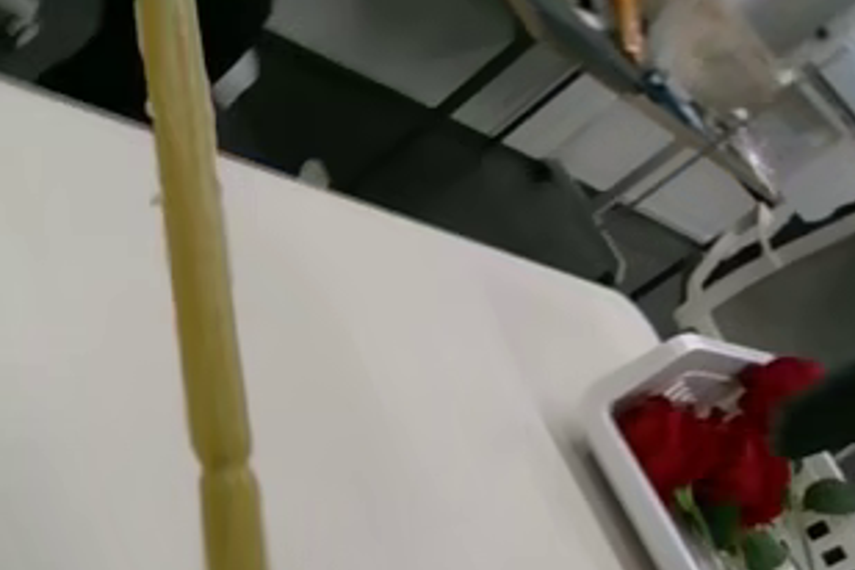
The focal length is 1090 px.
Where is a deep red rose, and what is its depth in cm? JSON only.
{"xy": [670, 444], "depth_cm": 82.1}
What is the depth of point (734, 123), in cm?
310.3
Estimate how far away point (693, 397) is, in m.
0.925
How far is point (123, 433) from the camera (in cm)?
48.9
